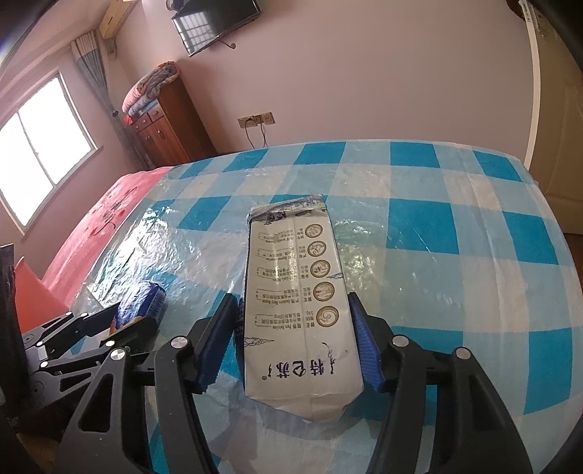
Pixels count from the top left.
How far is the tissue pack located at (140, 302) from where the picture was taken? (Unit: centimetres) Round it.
15 cm.

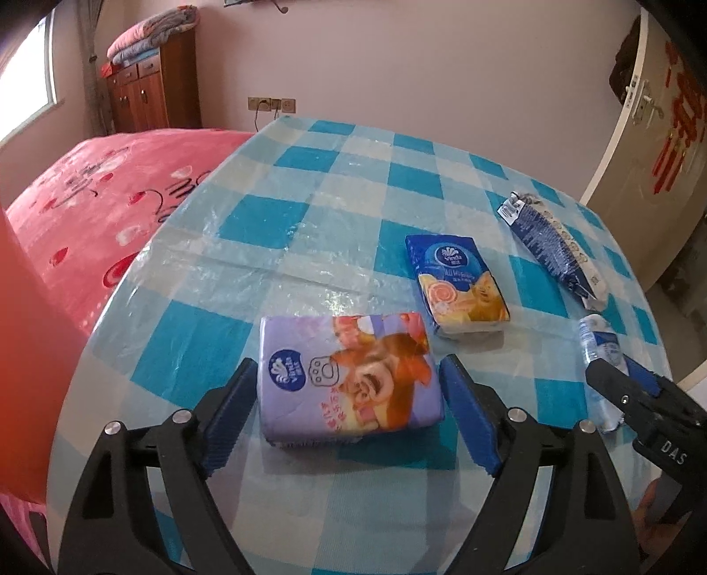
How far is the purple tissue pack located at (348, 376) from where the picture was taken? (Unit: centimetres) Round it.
10 cm.

